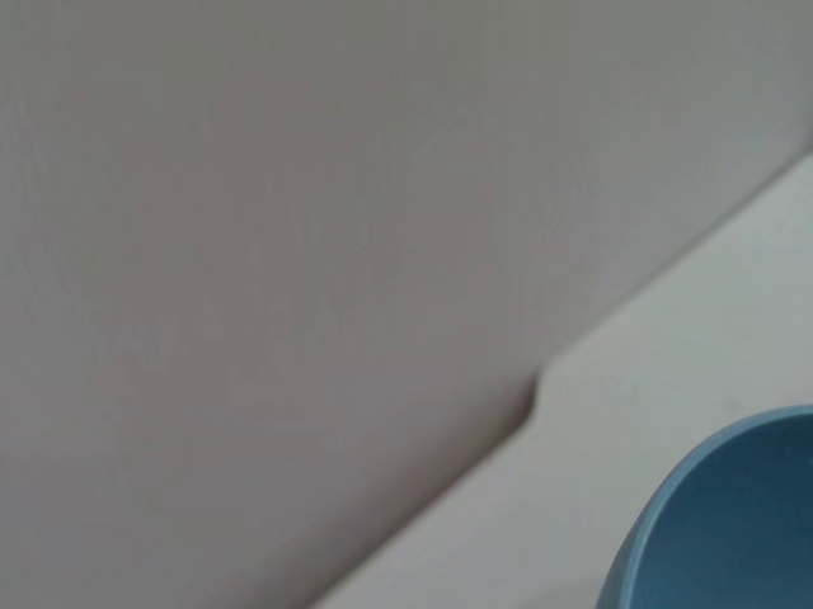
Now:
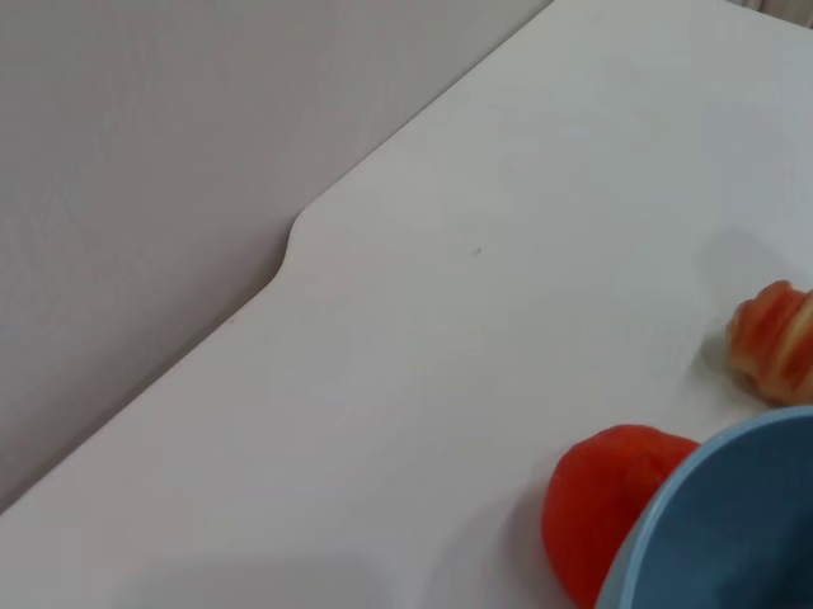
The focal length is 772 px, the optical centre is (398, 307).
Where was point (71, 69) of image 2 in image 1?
[397, 216]
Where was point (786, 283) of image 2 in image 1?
out of view
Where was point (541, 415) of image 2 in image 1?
out of view
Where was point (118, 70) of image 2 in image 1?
[427, 219]
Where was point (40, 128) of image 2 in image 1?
[368, 264]
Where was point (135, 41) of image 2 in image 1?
[442, 195]
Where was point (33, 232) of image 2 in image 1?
[347, 353]
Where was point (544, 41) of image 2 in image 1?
[757, 206]
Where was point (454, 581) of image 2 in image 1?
out of view
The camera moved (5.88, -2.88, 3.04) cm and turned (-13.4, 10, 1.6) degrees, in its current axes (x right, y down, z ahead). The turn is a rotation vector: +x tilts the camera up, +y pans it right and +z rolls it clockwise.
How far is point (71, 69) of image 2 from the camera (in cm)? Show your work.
In image 1: (397, 216)
Lens distortion: small
Without the rotation = (397, 216) rotated by (13.4, -10, -1.6) degrees = (251, 23)
Shift in x = 251 − 71 = 180 px
Pixels from centre = 251 − 398 = -147 px
Depth = (focal length × move right − pixels from centre × move ahead) ÷ shift = (772 × 5.88 − (-147) × 3.04) ÷ 180 = (4539.36 − (-446.88)) ÷ 180 = 4986.24 ÷ 180 = 27.7 cm
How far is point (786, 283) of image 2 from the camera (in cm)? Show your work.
In image 1: out of view, so can't triangulate
Depth by eye ≈ 36.7 cm
